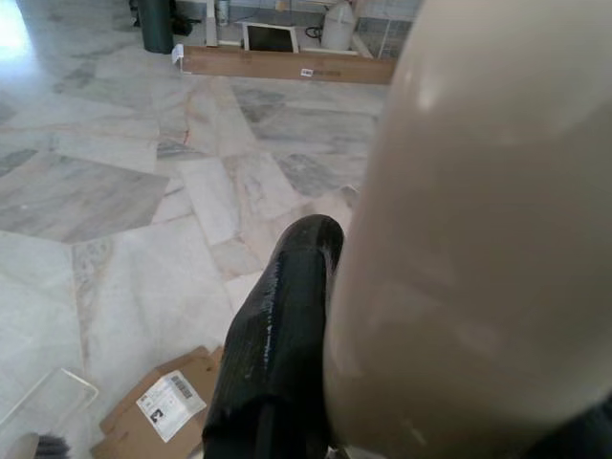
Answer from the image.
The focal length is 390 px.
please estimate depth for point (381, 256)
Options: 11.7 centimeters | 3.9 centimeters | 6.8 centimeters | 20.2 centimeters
6.8 centimeters

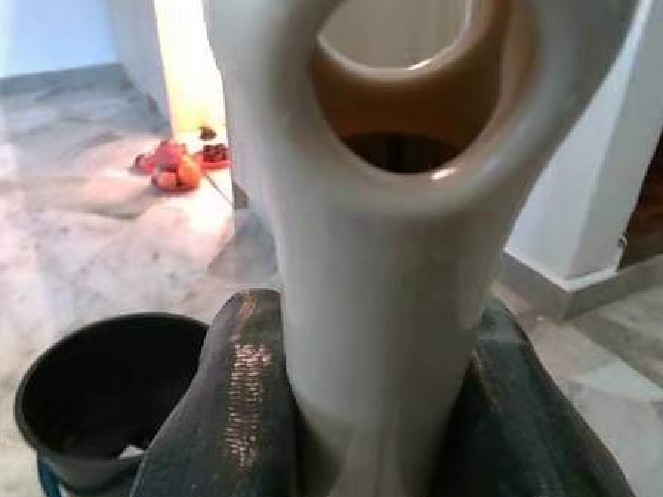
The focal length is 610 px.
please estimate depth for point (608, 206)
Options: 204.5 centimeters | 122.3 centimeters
122.3 centimeters

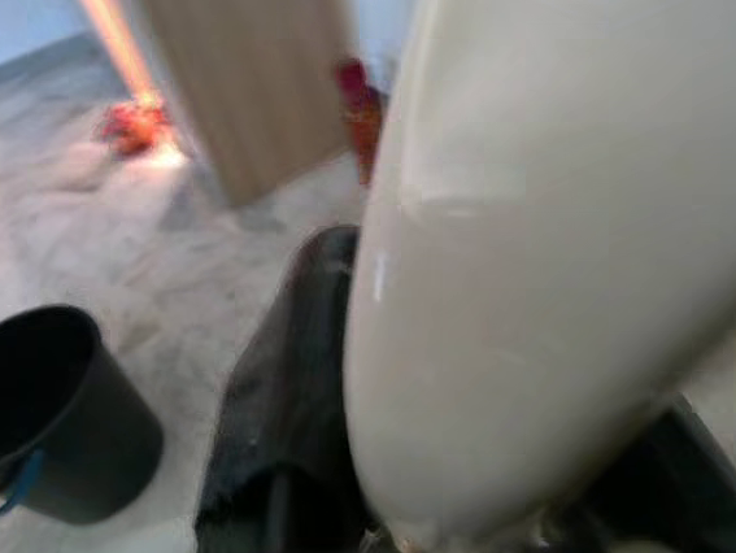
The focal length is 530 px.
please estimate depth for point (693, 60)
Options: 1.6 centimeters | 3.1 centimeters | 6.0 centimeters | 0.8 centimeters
6.0 centimeters

